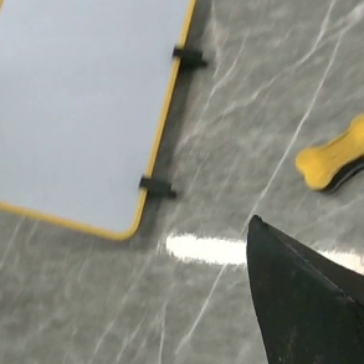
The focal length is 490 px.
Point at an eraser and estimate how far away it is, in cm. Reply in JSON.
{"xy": [345, 152], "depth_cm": 39.0}
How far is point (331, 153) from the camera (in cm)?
39.7
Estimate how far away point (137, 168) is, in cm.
50.2
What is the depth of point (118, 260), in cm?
52.1
